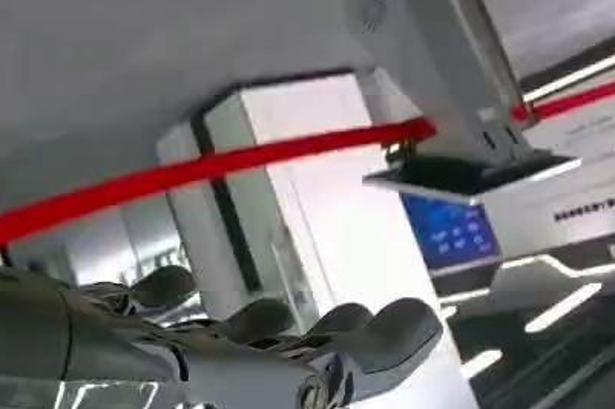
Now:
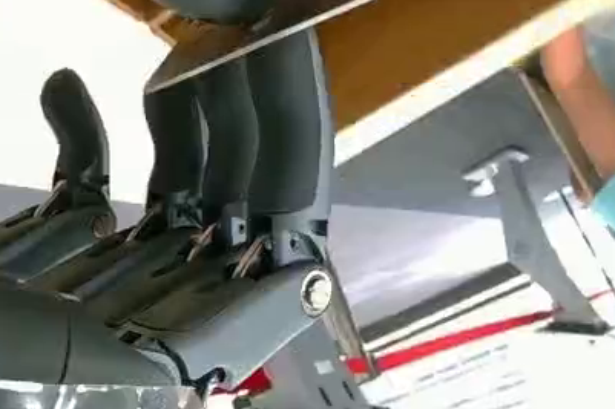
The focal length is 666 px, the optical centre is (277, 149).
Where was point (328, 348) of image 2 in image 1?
[490, 96]
